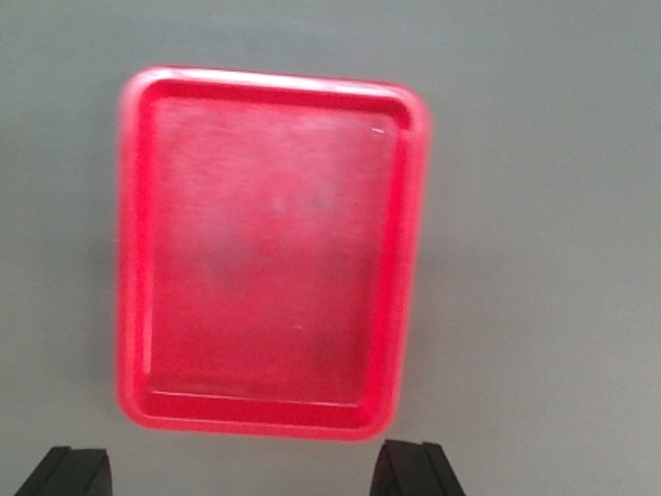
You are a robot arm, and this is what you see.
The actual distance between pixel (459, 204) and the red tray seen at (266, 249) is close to 0.185m.
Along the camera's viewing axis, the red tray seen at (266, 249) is 0.564m out.
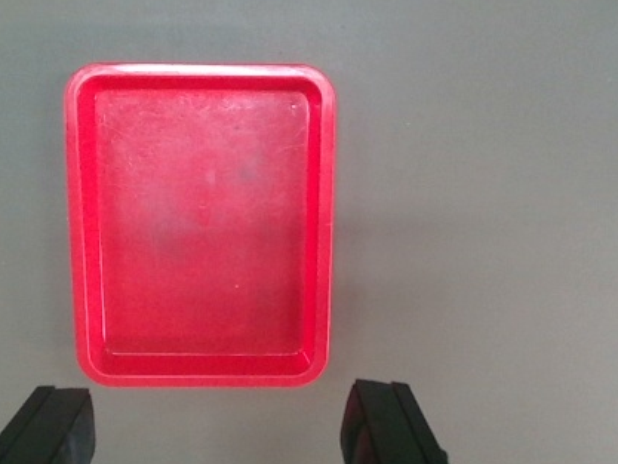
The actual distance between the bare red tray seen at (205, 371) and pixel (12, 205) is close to 0.269m.
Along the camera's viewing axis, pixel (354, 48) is 0.578m out.
